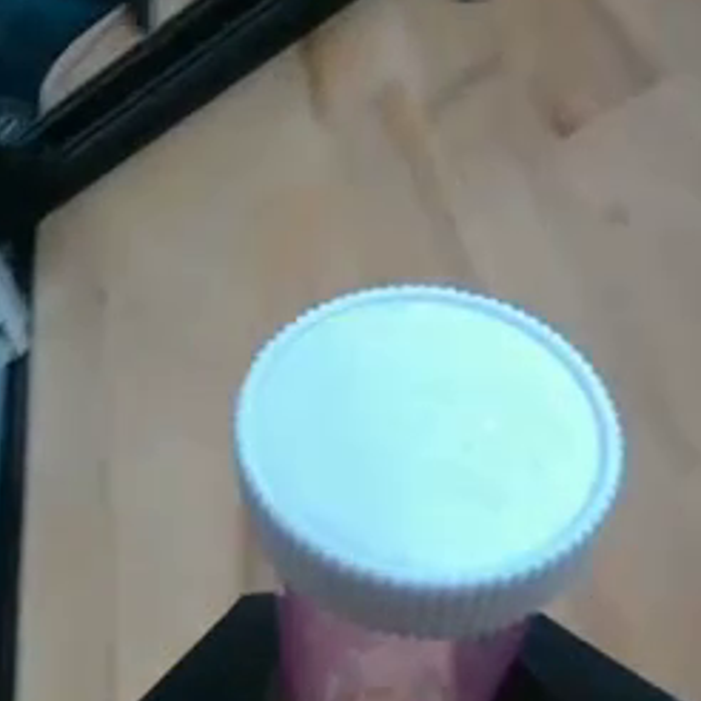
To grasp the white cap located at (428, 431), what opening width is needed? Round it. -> It's about 3 centimeters across.
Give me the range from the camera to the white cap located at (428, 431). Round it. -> Around 6 centimeters.
